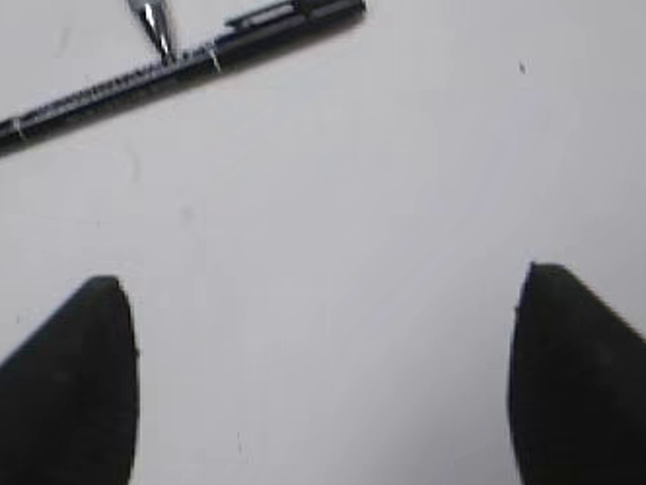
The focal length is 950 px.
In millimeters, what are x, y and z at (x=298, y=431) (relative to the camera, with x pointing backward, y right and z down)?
(-288, -7, 55)

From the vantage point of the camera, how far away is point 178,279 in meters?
0.291

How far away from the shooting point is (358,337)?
289 millimetres

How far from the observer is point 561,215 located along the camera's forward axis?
11.40 inches

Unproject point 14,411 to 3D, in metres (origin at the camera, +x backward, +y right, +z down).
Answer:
(-0.088, -0.027, 0.015)

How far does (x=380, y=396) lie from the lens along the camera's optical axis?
0.946 feet

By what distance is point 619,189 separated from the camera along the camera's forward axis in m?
0.290

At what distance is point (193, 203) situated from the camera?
0.956ft

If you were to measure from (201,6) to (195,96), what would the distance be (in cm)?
2.9

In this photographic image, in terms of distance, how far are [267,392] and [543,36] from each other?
0.138 metres

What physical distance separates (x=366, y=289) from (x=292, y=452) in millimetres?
52

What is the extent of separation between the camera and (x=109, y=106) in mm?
289

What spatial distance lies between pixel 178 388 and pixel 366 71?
0.111 m

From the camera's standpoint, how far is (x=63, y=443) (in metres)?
0.094

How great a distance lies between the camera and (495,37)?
29.3 centimetres

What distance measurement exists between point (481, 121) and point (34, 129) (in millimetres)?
136

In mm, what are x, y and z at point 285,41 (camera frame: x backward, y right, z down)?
(-288, -12, -61)

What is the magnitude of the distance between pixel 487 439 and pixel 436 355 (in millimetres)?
28
